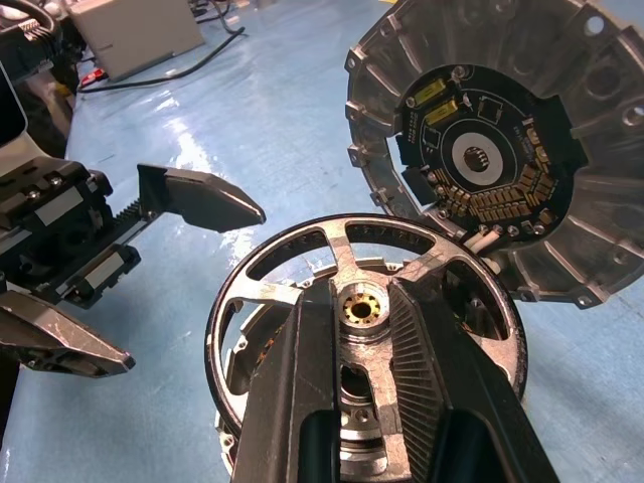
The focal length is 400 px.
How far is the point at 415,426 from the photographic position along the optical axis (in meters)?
0.071

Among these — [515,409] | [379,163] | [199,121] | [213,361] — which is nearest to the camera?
[515,409]

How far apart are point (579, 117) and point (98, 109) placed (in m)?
0.618

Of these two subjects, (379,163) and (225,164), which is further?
(225,164)

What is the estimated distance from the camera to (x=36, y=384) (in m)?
0.201

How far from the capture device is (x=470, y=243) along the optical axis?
0.120 meters

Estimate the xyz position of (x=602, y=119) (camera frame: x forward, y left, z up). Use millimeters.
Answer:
(77, -56, 24)

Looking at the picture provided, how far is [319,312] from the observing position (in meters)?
0.079

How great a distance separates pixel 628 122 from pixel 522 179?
0.095 ft

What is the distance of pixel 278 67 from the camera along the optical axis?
0.473m

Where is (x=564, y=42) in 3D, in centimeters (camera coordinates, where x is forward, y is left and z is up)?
(7.4, -4.7, 3.8)

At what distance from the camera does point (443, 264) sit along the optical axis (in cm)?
11.5

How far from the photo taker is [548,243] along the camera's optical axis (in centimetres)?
10.3

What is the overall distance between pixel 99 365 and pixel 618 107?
15.0 cm

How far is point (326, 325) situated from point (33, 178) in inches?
5.88

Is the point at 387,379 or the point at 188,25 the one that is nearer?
the point at 387,379

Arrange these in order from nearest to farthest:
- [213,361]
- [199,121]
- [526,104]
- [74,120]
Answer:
[526,104], [213,361], [199,121], [74,120]

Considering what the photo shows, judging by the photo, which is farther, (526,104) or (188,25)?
(188,25)

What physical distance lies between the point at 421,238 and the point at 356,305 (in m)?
0.032

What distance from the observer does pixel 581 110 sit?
7.9 centimetres

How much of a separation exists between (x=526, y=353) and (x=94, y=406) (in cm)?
18.2

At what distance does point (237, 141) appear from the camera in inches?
14.05

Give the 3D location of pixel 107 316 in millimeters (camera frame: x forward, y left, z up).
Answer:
(225, 119, -42)
